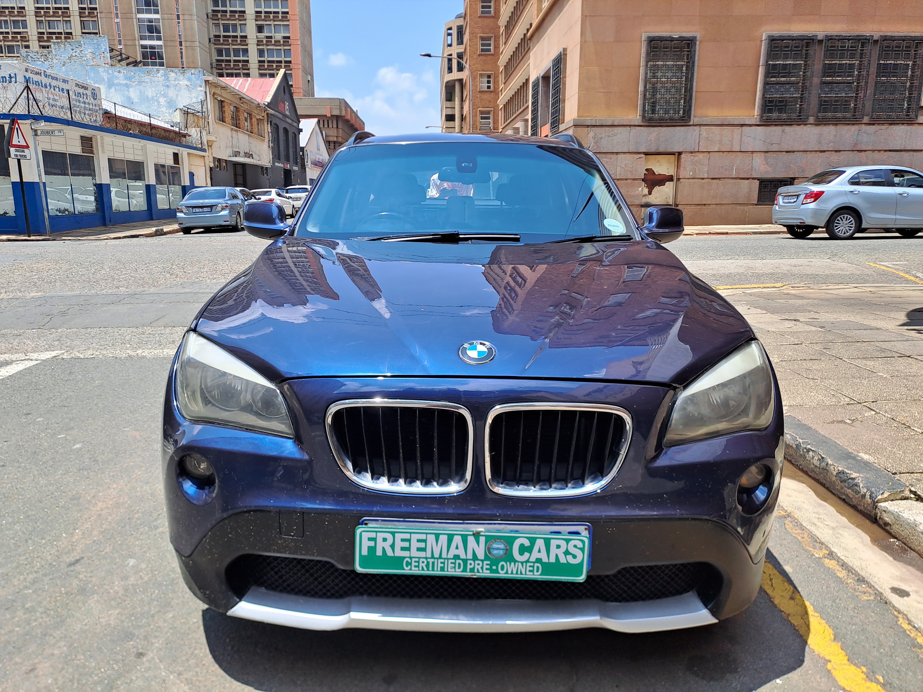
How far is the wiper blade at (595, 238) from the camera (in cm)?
274.0
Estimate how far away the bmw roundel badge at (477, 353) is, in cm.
151.0
